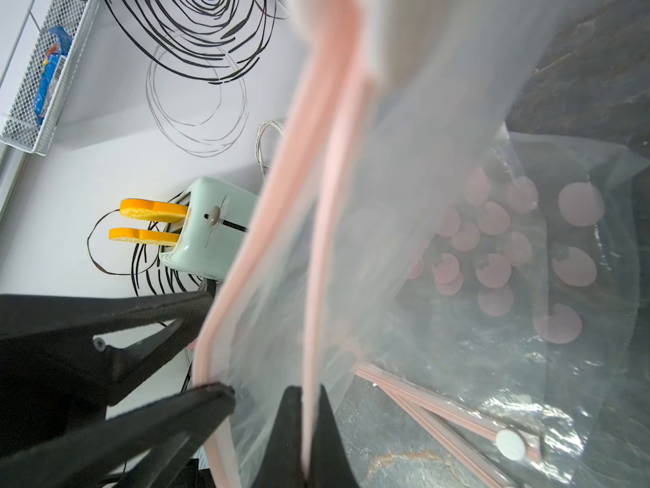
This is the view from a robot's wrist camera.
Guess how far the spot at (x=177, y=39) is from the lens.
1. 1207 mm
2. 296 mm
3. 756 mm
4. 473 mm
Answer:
4
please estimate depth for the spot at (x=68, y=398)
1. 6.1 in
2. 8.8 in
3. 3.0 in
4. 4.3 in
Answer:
4
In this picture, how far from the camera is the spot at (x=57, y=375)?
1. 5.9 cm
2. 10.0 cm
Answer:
2
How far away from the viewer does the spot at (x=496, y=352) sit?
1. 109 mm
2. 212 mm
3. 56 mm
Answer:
2
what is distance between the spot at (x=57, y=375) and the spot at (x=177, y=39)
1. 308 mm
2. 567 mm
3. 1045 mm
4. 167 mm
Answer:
2
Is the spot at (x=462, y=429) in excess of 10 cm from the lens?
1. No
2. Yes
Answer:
2
